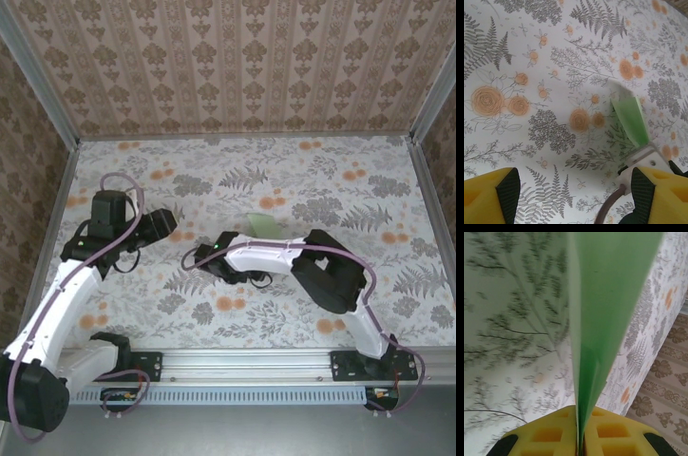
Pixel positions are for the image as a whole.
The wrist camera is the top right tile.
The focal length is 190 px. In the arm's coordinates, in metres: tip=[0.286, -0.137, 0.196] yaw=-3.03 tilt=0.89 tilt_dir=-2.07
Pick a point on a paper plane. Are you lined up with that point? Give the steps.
Paper plane: at (630, 120)
Spot straight below the gripper: (490, 161)
Gap right in the image ≈ 0.233 m
Gap up in the image ≈ 0.066 m
Image right, in the arm's axes = (cos(yaw), sin(yaw)) = (cos(-3.03), sin(-3.03)) = (-0.994, -0.111)
Image up, in the arm's axes = (-sin(yaw), cos(yaw)) = (0.111, -0.994)
Move = gap right × image right + gap up × image up = 0.233 × (-0.994, -0.111) + 0.066 × (0.111, -0.994) = (-0.224, -0.091) m
New position = tip + move = (0.286, -0.137) + (-0.224, -0.091) = (0.062, -0.228) m
Length of the move = √((-0.224)² + (-0.091)²) = 0.242 m
Lined up (within 0.02 m)? 0.242 ≥ 0.02, so no
